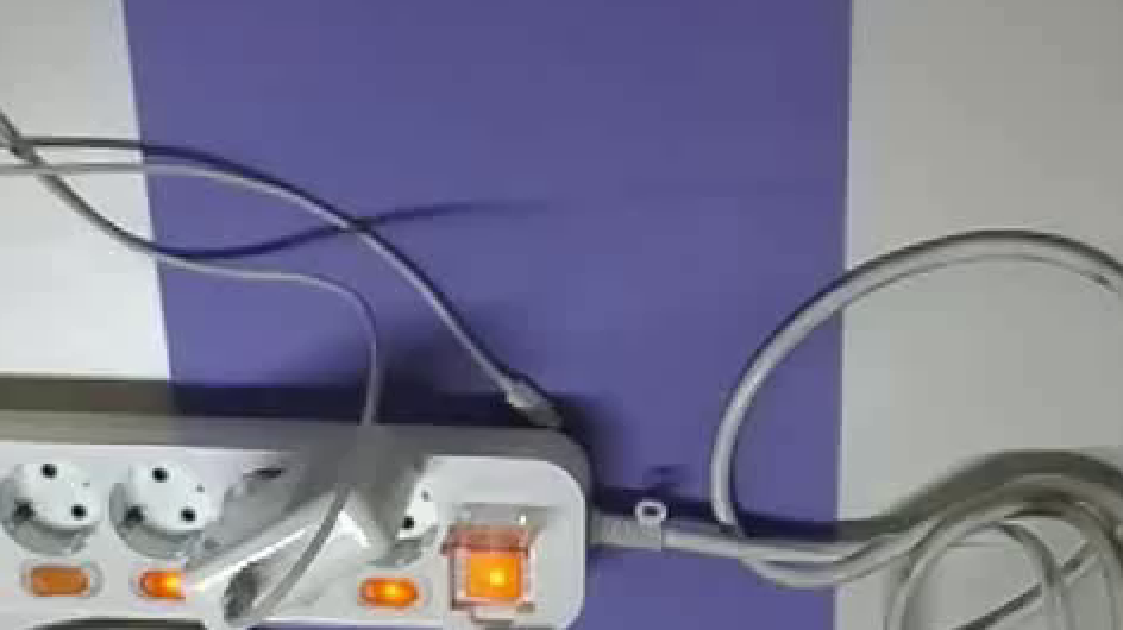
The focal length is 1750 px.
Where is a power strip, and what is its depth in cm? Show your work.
Position in the image: (70, 505)
Opposite edges: (158, 615), (170, 411)
Size in pixels = √((170 − 158)² + (615 − 411)²) = 204 px
True size ≈ 7.9 cm
Distance = focal length × true size ÷ size in pixels = 1750 × 7.9 ÷ 204 = 67.8 cm
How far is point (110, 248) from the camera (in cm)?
65.2
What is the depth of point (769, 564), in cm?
69.4
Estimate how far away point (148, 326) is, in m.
0.664
